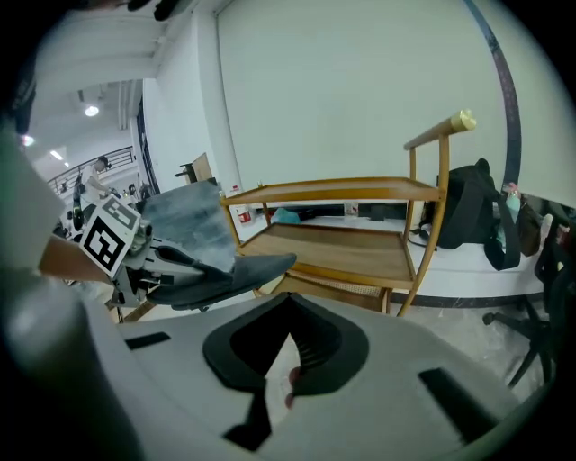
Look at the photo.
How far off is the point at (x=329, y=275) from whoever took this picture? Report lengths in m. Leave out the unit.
0.353
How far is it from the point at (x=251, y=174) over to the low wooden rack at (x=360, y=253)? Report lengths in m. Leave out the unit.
0.844
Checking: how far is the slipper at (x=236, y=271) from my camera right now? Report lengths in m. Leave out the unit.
0.231
